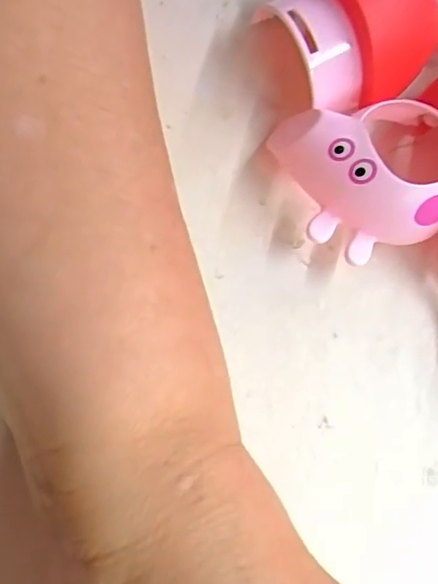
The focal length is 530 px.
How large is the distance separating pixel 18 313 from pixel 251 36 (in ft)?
0.44

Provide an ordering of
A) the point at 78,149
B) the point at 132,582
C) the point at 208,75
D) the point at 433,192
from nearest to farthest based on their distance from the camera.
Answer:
the point at 132,582
the point at 78,149
the point at 433,192
the point at 208,75

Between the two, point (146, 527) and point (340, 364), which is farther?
point (340, 364)

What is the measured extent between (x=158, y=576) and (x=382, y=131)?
0.16 metres

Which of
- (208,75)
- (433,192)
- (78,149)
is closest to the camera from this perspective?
(78,149)

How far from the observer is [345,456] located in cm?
15.8

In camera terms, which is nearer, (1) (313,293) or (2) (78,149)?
(2) (78,149)

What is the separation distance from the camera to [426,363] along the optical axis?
168 mm

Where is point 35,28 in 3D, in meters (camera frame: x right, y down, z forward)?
(-0.038, -0.055, 0.114)

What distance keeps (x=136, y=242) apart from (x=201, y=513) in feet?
0.17

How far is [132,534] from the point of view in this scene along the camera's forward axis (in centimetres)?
8.8

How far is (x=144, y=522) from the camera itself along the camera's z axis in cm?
8.9

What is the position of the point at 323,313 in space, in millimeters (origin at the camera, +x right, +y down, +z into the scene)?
(34, 7, 168)

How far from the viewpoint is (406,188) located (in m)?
0.15

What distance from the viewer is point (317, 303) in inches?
6.65

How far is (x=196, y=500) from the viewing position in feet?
0.30

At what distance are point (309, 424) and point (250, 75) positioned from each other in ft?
0.39

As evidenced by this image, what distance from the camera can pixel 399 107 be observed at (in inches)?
6.66

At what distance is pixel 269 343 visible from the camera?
0.17m

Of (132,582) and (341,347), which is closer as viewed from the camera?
(132,582)

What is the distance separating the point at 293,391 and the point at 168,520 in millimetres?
80

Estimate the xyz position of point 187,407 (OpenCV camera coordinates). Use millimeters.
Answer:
(-6, 22, 99)

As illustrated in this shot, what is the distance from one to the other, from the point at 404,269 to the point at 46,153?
4.69 inches
